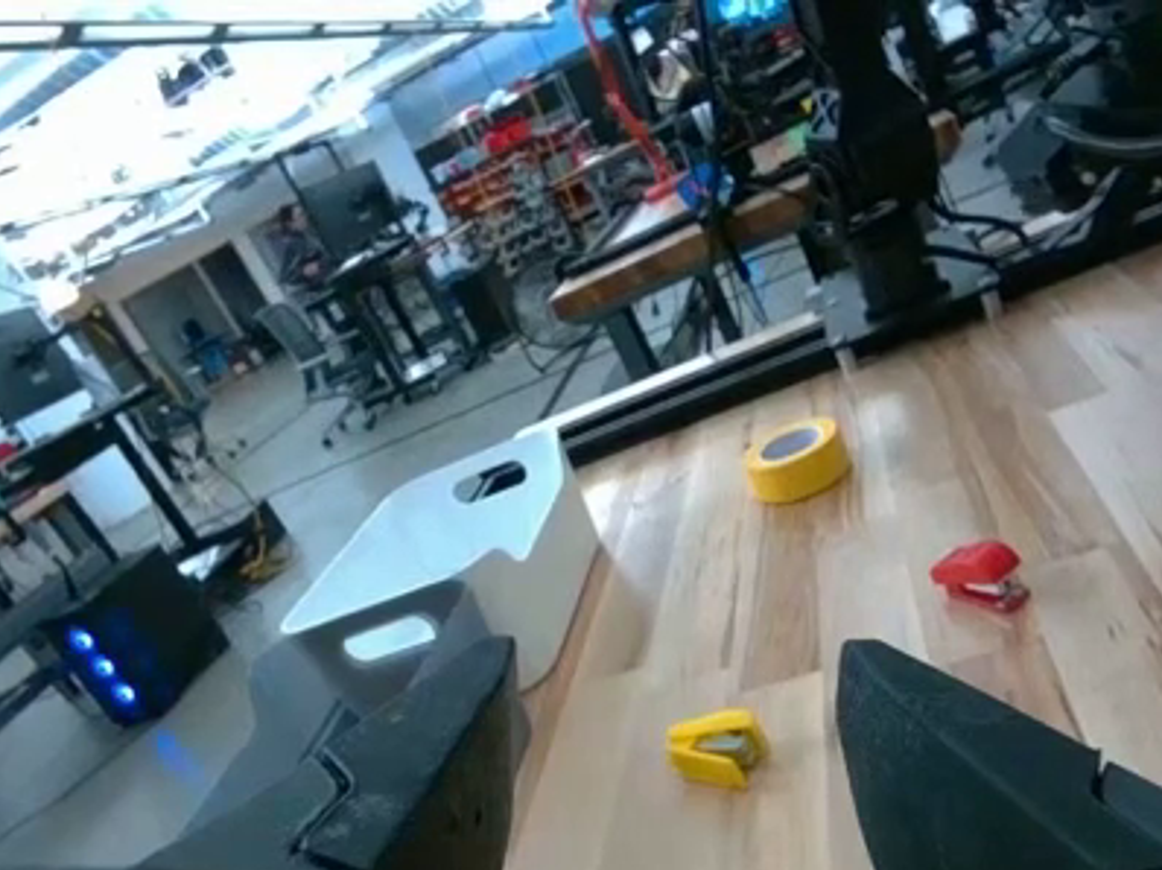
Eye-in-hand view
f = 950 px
Is the yellow roll narrow enough to fit between the fingers when they open to 0.1 metres? (yes/no)
Yes.
In the photo, is the small red stapler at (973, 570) further right or further left than the yellow roll?
Right.
